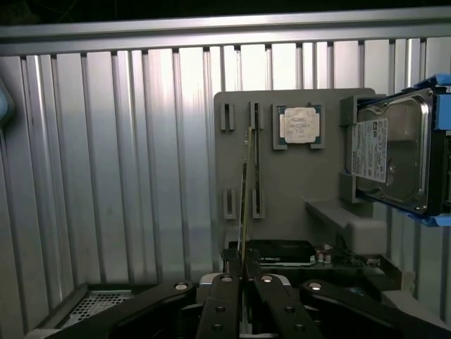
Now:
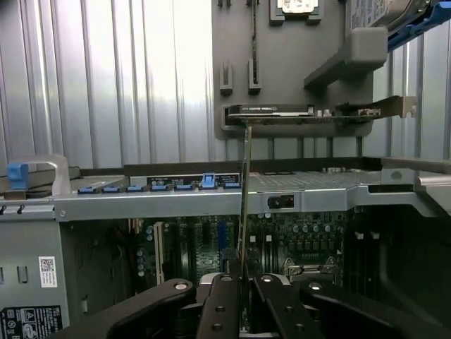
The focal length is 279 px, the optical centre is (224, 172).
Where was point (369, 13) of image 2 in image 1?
[370, 167]
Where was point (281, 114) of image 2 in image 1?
[284, 264]
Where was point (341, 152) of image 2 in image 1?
hidden
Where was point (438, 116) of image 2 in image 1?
[437, 234]
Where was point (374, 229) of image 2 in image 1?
out of view
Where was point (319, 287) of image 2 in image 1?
on the gripper
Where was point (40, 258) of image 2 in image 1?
out of view
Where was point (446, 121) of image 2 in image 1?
[444, 239]
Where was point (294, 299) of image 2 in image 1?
on the gripper
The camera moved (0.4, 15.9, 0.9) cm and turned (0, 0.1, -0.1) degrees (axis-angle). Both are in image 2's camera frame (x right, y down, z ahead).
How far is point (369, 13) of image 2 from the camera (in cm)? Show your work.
Match in image 1: (370, 167)
Lens distortion: small
Corrected for the turn = (370, 167) rotated by (0, -0.1, 0.1) degrees = (369, 167)
Parallax in y = 167 - 13 = 154 px
Pixels from centre = 167 - 172 = -5 px
Depth = (focal length * move down - pixels from centre * move ahead) / parallax = (279 * 15.9 - (-5) * 0.9) / 154 = (4436.1 - (-4.5)) / 154 = 4440.6 / 154 = 28.8 cm
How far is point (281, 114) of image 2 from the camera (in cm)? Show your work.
Match in image 1: (284, 264)
Lens distortion: small
Corrected for the turn = (284, 264) rotated by (0, -0.1, 0.1) degrees = (283, 264)
Parallax in y = 264 - 114 = 150 px
Pixels from centre = 264 - 172 = 92 px
Depth = (focal length * move down - pixels from centre * move ahead) / parallax = (279 * 15.9 - 92 * 0.9) / 150 = (4436.1 - 82.8) / 150 = 4353.3 / 150 = 29.0 cm
